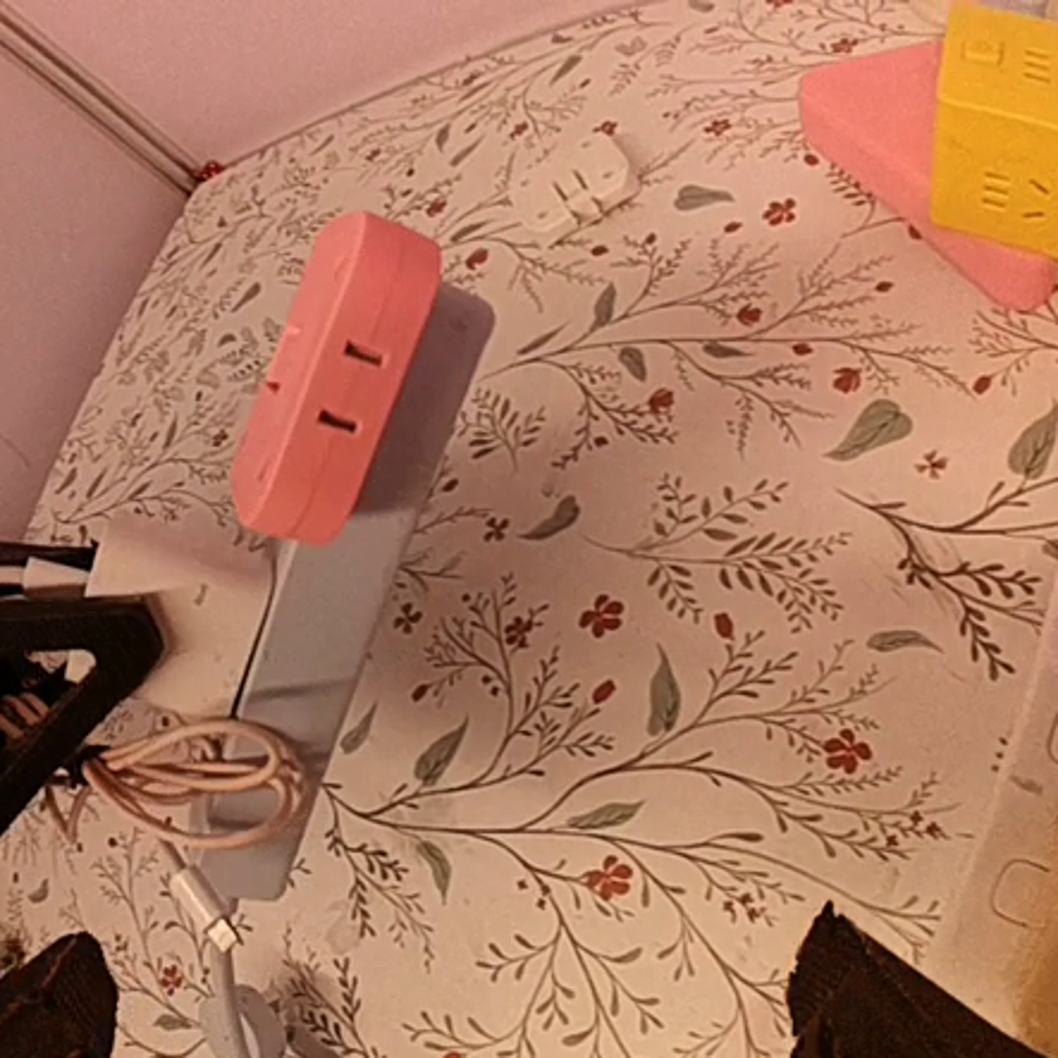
Q1. To approach the pink adapter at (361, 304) from the side facing the yellow cube at (1025, 137), do I come in from the right or left, in the camera view?
A1. right

Q2. Pushing the yellow cube at (1025, 137) in a straight line until it touches the pink adapter: which way does the yellow cube at (1025, 137) travel in the camera's view, right or left?
A2. left

